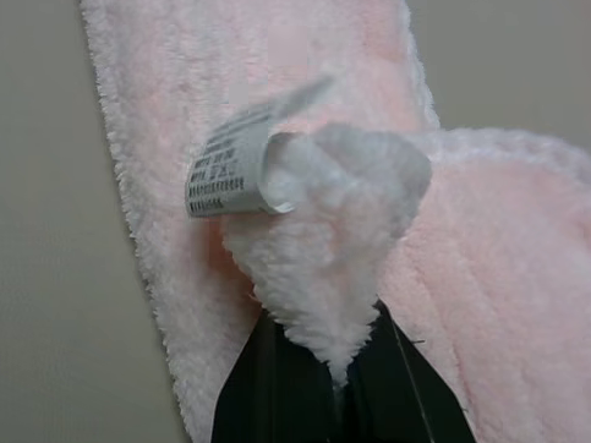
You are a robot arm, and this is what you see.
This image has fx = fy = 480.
In terms of distance to the camera, which is greater: the spot at pixel (100, 201) or the care label near (237, 168)?
A) the spot at pixel (100, 201)
B) the care label near (237, 168)
A
Along the viewing direction, how far away is the spot at pixel (335, 250)?
A) 7 cm
B) 14 cm
A
How distant is the spot at pixel (100, 201) from the care label near (237, 168)? Round it.
5 cm
Find the distance between the spot at pixel (132, 387) and the spot at pixel (170, 72).
A) 12 cm
B) 7 cm
B
Work out whether the spot at pixel (327, 54) or the spot at pixel (486, 253) is the more distant one.
A) the spot at pixel (327, 54)
B) the spot at pixel (486, 253)
A
distance from camera to the spot at pixel (132, 387)?
A) 32 cm
B) 18 cm
C) 56 cm
D) 10 cm
D
What is the true 3D distance from the spot at pixel (125, 332) to the spot at pixel (327, 54)?
A) 3 cm
B) 2 cm
C) 5 cm
D) 8 cm
D
Next, the distance between the spot at pixel (335, 250) and the spot at pixel (486, 253).
A) 7 cm
B) 5 cm
B
